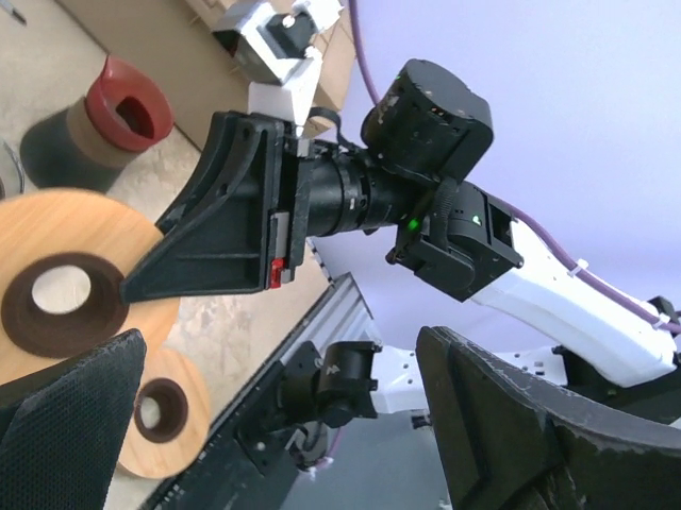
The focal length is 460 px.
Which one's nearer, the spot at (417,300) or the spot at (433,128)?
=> the spot at (433,128)
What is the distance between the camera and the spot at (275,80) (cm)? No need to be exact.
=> about 25 cm
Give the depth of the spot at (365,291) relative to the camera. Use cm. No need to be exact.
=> about 86 cm
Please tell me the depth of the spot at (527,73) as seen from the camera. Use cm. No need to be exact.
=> about 62 cm
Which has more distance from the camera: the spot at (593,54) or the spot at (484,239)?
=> the spot at (593,54)
